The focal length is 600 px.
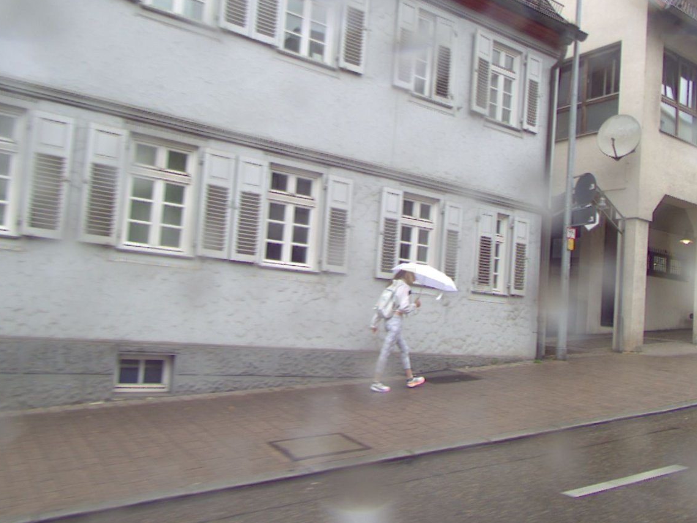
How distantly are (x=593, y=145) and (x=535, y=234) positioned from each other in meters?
4.24

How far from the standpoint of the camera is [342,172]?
9119 millimetres

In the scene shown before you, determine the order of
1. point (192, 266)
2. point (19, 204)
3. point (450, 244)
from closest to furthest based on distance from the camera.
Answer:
1. point (19, 204)
2. point (192, 266)
3. point (450, 244)

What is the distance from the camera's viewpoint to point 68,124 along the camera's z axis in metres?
6.87

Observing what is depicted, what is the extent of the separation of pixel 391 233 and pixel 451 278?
151cm

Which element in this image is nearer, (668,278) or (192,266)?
(192,266)

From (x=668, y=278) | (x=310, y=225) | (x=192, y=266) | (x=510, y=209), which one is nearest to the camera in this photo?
(x=192, y=266)

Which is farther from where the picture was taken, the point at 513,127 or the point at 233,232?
the point at 513,127

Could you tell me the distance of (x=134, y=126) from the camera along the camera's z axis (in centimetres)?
736

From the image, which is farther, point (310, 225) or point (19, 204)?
point (310, 225)

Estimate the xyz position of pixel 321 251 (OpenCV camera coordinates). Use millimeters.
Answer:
(-401, -146, 8823)

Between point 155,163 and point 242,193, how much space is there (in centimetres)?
120

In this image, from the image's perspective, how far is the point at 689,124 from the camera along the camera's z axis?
1546cm

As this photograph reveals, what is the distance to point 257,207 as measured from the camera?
8228 millimetres

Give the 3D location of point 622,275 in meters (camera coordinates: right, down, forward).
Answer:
(6.03, 0.29, 13.62)

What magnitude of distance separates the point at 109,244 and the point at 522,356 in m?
7.41

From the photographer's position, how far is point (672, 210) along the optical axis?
17198mm

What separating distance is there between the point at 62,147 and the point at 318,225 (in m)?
3.60

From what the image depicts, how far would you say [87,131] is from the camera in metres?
6.99

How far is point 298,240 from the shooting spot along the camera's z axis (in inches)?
346

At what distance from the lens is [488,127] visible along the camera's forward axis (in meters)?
10.8

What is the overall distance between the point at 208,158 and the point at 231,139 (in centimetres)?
48

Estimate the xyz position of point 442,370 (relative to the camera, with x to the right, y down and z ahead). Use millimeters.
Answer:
(1504, 1701, 9850)
